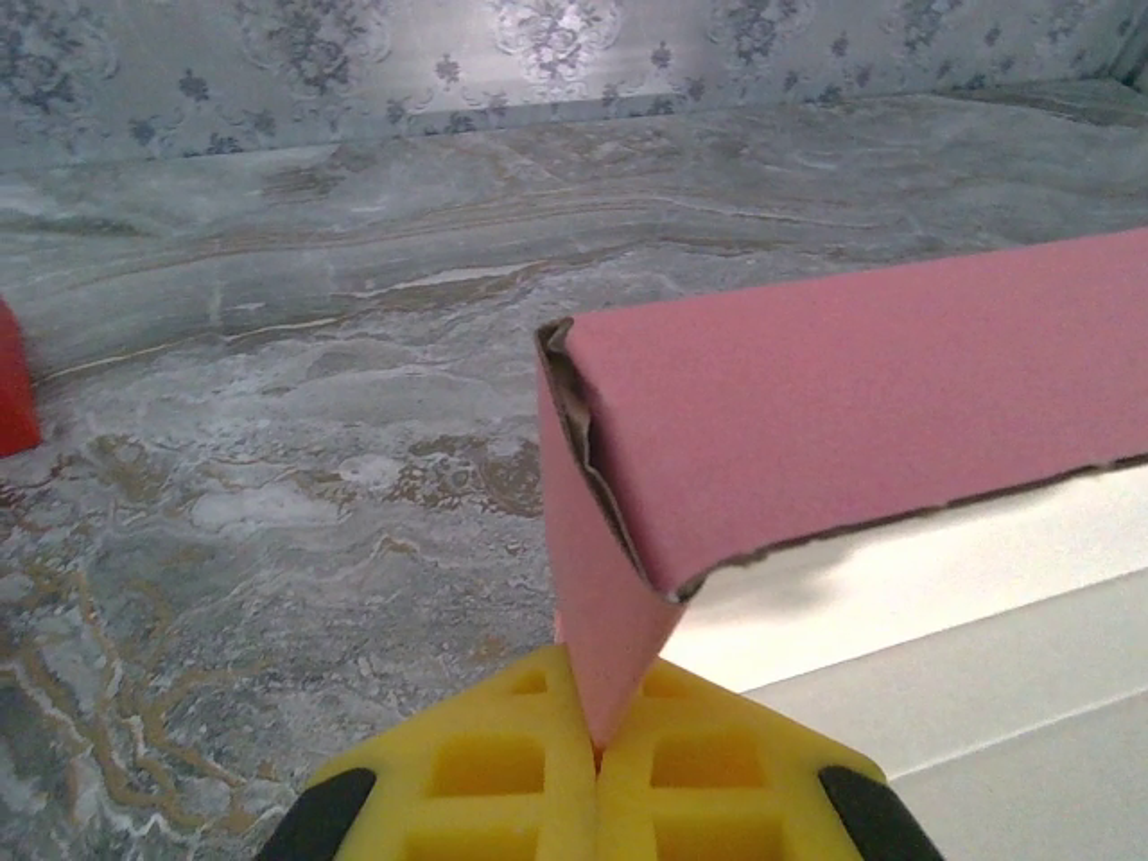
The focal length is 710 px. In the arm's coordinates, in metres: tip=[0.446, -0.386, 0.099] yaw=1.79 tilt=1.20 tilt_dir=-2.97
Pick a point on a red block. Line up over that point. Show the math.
Red block: pixel (18, 404)
Going straight down, the gripper lands at: (551, 837)
Offset right in the picture ≈ -0.153 m
Offset up in the picture ≈ 0.098 m
Picture right, in the arm's axes = (cos(yaw), sin(yaw)) = (cos(1.79), sin(1.79)) = (-0.217, 0.976)
Picture up, in the arm's axes = (-sin(yaw), cos(yaw)) = (-0.976, -0.217)
Move = offset right * picture right + offset up * picture up = -0.153 * (-0.217, 0.976) + 0.098 * (-0.976, -0.217) = (-0.062, -0.171) m
Goal = tip + move = (0.446, -0.386) + (-0.062, -0.171) = (0.384, -0.557) m
Length of the move = sqrt((-0.062)^2 + (-0.171)^2) = 0.182 m
Lined up already (within 0.02 m)? 0.182 >= 0.02, so no
